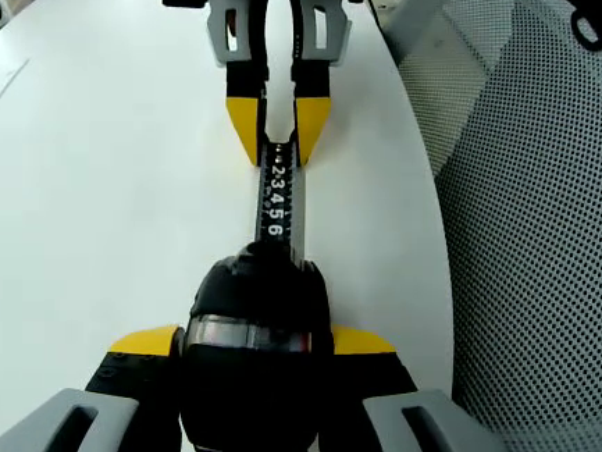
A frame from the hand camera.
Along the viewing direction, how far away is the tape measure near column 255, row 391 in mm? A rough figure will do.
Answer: The photo places the tape measure near column 255, row 391 at a depth of 75 mm.
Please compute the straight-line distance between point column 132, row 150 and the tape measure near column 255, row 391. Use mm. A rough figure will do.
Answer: Taking depth into account, point column 132, row 150 and the tape measure near column 255, row 391 are 212 mm apart.
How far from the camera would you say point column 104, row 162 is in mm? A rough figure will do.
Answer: The distance from the camera to point column 104, row 162 is 202 mm.
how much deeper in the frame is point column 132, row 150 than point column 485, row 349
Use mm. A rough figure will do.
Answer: Behind point column 485, row 349, at a greater camera distance, sits point column 132, row 150, by 49 mm.
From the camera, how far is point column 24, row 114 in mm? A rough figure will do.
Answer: Measured from the camera, point column 24, row 114 is 231 mm away.
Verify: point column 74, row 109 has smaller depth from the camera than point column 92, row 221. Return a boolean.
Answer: False
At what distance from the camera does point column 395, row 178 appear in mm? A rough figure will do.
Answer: The distance from the camera to point column 395, row 178 is 205 mm.
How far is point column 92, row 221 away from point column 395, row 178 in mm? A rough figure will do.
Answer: In the real scene, point column 92, row 221 and point column 395, row 178 are separated by 226 mm, point to point.
